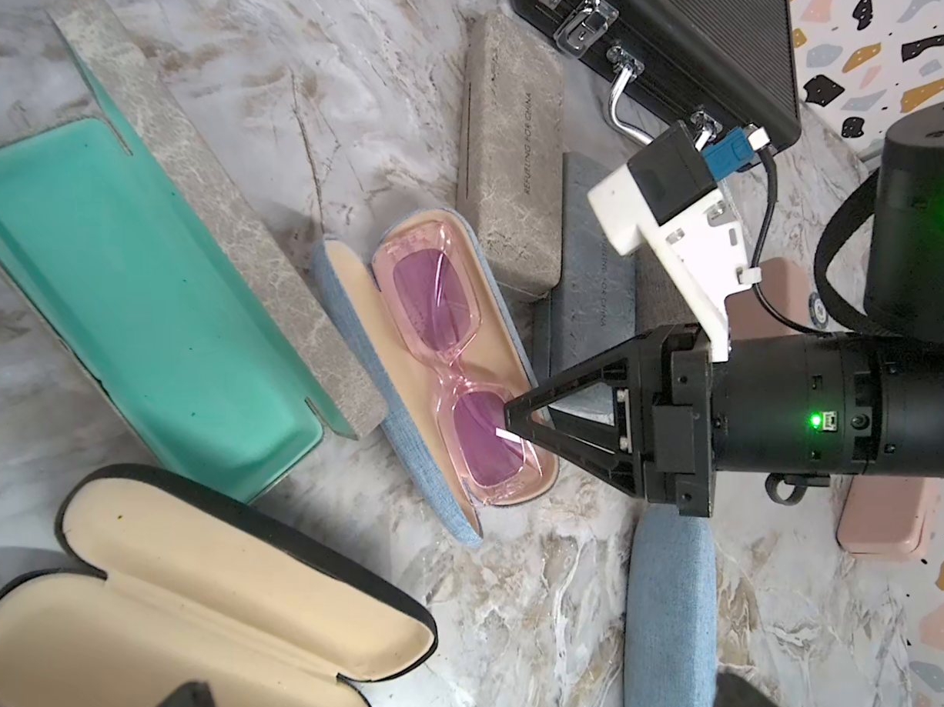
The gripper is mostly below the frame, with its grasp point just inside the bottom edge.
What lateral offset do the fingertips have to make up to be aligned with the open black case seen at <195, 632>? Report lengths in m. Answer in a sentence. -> The side offset from the fingertips to the open black case seen at <195, 632> works out to 0.114 m left.
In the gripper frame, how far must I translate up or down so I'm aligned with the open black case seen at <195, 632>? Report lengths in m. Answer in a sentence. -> The gripper's vertical error to the open black case seen at <195, 632>, expressed in its own frame, is 0.092 m down.
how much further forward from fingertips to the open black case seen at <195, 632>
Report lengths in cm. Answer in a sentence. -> To be level with the open black case seen at <195, 632>, the gripper must still advance 9.6 cm.
